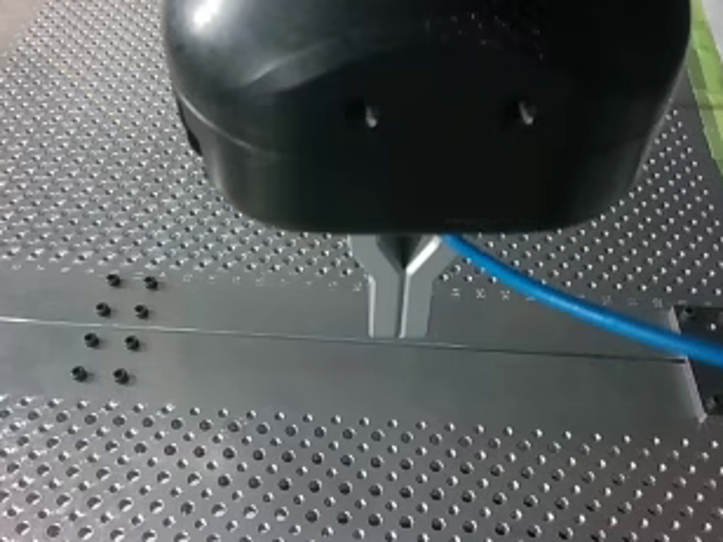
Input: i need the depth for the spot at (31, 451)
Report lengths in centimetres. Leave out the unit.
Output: 47.2
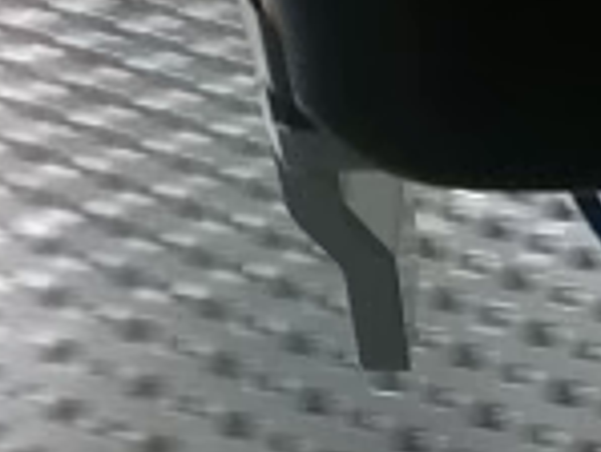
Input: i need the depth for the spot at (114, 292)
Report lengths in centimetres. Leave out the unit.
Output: 35.3
